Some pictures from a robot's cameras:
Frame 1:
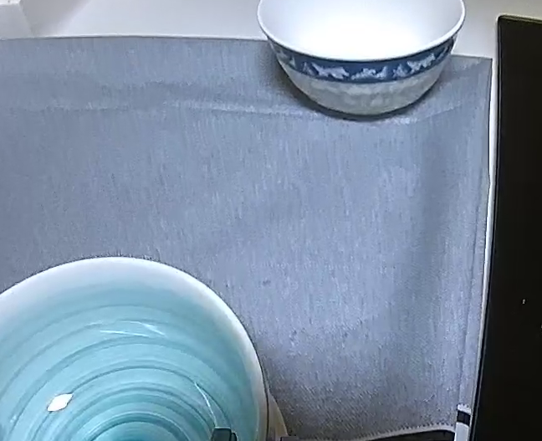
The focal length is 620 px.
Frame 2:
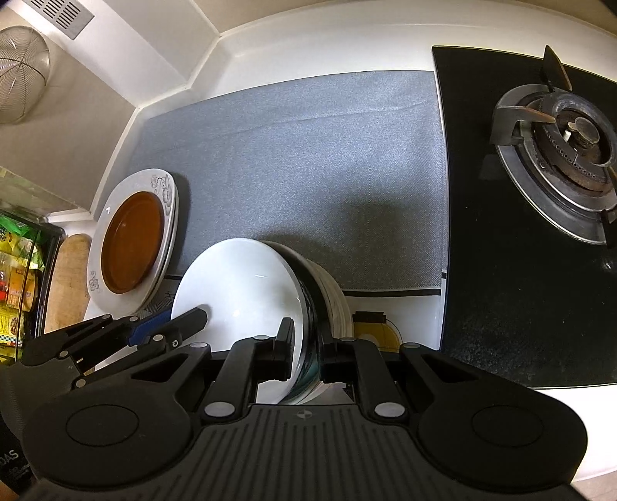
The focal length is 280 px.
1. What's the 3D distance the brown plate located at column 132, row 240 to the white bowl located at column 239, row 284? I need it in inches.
11.4 in
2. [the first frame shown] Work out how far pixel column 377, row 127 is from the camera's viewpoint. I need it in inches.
13.8 in
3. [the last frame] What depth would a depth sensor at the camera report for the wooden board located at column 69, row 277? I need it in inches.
17.6 in
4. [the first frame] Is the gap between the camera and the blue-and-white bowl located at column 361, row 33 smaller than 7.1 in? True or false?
false
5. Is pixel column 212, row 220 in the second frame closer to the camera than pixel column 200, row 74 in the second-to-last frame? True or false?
true
